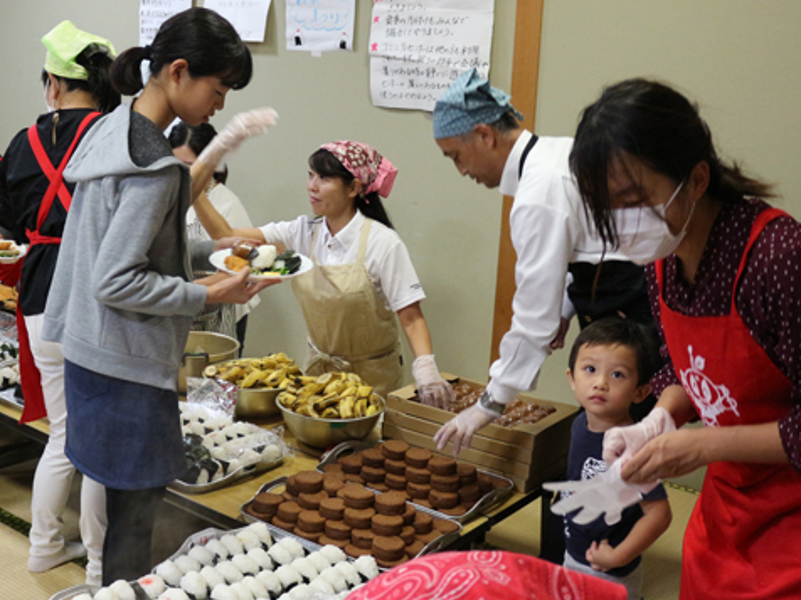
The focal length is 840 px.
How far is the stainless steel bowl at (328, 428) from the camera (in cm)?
255.5
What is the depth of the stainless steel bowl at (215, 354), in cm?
335.9
